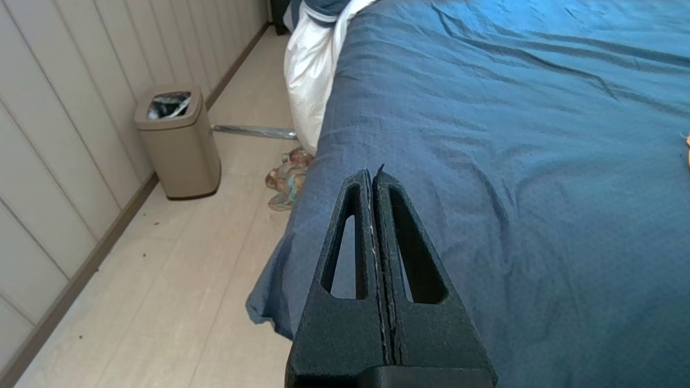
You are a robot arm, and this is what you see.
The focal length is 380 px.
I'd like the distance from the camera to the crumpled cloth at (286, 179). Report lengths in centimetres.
109.9 centimetres.
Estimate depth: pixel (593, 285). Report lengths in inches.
12.9 inches.
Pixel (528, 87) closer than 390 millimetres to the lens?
No.
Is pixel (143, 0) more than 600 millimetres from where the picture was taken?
Yes.
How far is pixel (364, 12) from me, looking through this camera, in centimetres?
74.0 centimetres.
